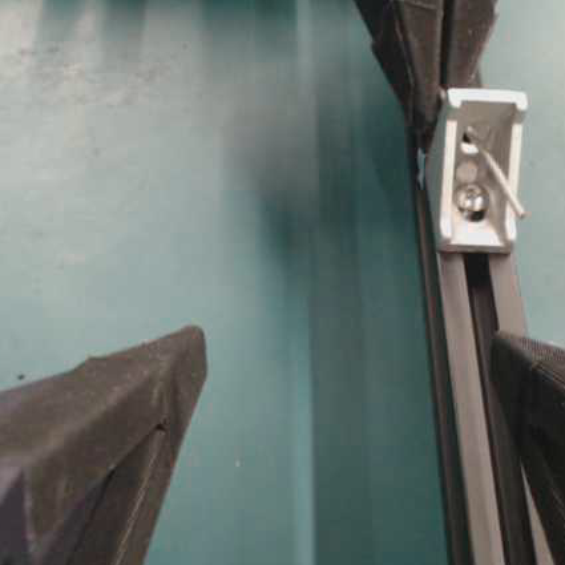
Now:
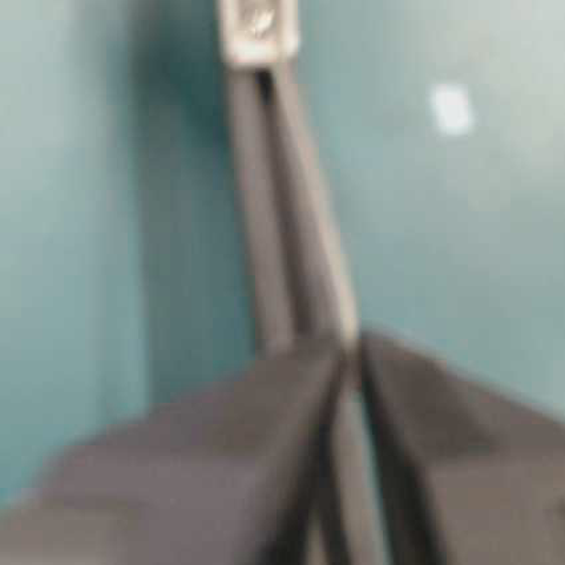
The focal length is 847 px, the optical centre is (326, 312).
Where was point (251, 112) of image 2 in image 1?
[462, 299]
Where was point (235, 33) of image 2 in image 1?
[450, 210]
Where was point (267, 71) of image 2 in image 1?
[479, 253]
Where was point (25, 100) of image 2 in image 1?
[201, 252]
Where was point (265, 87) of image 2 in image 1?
[476, 269]
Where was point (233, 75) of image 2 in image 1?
[442, 253]
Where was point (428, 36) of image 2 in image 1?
out of view
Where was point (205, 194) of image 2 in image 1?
[387, 377]
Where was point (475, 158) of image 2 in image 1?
out of view
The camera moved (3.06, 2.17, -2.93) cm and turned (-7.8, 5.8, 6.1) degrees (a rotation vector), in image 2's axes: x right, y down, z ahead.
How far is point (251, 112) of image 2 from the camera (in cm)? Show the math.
In image 1: (462, 299)
Lens distortion: small
With the camera's turn undone = (462, 299) rotated by (7.8, -5.8, -6.1) degrees = (368, 174)
Parallax in x = 368 - 251 = 117 px
Pixels from centre = 368 - 326 = 42 px
Depth = (focal length * move right - pixels from centre * move ahead) / parallax = (847 * 3.06 - 42 * (-2.93)) / 117 = (2591.82 - (-123.06)) / 117 = 2714.88 / 117 = 23.2 cm
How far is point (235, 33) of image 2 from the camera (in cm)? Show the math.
In image 1: (450, 210)
Lens distortion: small
With the camera's turn undone = (450, 210) rotated by (7.8, -5.8, -6.1) degrees = (348, 84)
Parallax in x = 348 - 235 = 113 px
Pixels from centre = 348 - 326 = 22 px
Depth = (focal length * move right - pixels from centre * move ahead) / parallax = (847 * 3.06 - 22 * (-2.93)) / 113 = (2591.82 - (-64.46)) / 113 = 2656.28 / 113 = 23.5 cm
